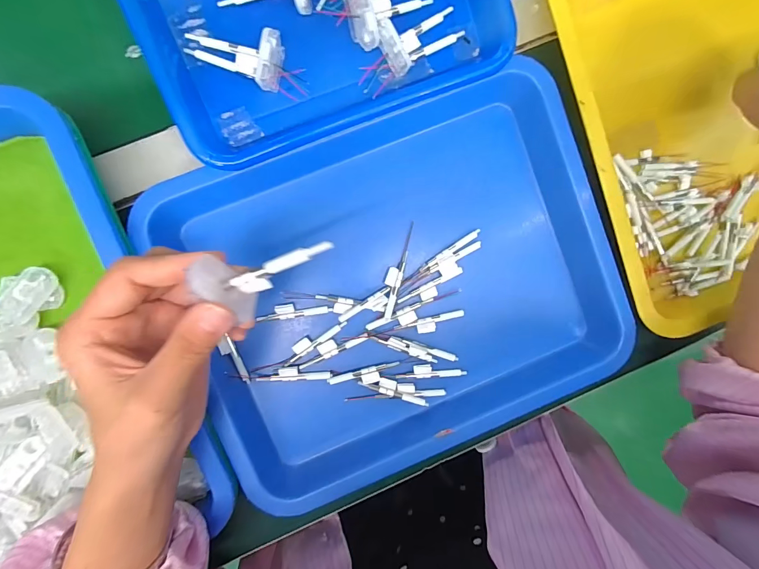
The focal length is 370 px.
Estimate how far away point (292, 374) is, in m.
0.294
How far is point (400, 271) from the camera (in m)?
0.296
